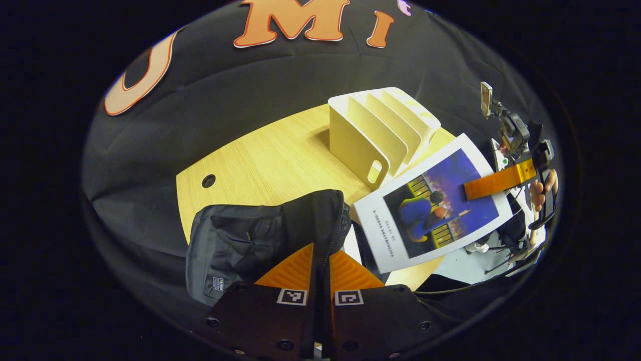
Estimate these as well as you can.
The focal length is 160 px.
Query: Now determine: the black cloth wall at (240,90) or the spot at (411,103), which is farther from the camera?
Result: the spot at (411,103)
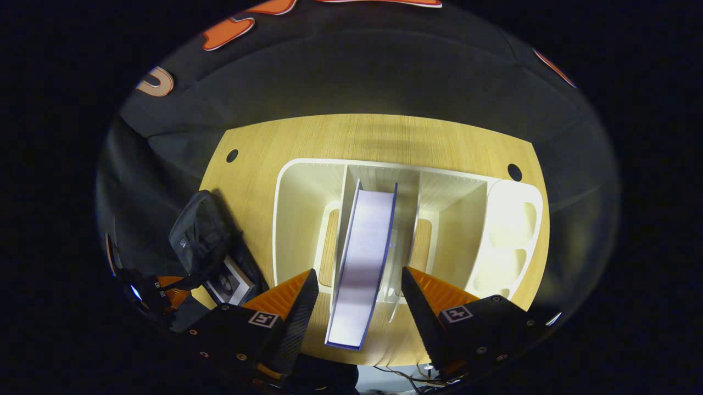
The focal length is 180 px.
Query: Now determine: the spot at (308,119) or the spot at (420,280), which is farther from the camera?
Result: the spot at (308,119)
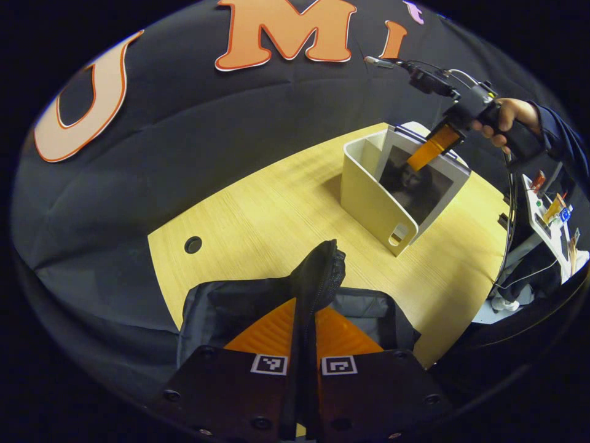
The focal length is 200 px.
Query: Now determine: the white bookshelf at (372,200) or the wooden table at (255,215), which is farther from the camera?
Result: the wooden table
